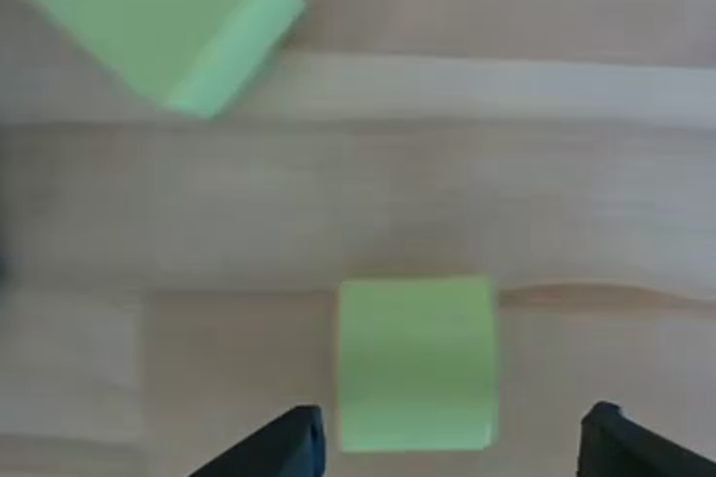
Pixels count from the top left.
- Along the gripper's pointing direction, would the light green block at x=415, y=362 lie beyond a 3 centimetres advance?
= nope
